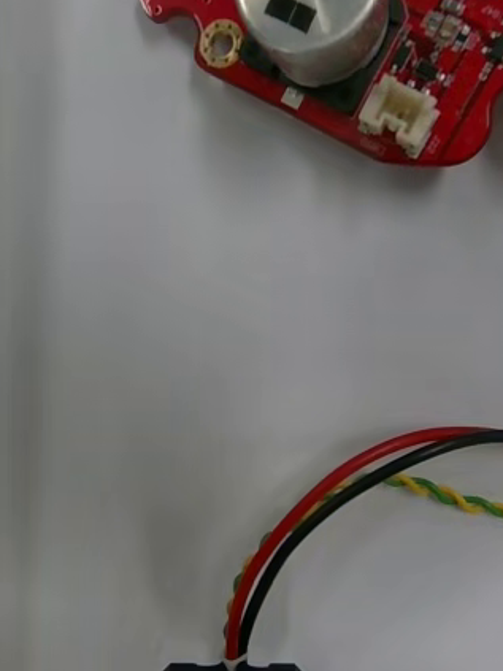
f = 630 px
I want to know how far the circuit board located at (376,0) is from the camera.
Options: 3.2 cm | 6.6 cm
6.6 cm
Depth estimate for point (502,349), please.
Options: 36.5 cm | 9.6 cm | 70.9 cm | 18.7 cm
9.6 cm
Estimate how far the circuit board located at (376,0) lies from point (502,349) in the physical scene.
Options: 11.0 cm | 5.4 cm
5.4 cm
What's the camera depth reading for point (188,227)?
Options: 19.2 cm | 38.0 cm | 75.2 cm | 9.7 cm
9.7 cm
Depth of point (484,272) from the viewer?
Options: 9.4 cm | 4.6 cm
9.4 cm
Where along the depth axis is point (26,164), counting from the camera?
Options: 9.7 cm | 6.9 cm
9.7 cm
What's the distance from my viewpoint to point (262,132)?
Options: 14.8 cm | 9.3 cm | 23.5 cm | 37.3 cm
9.3 cm
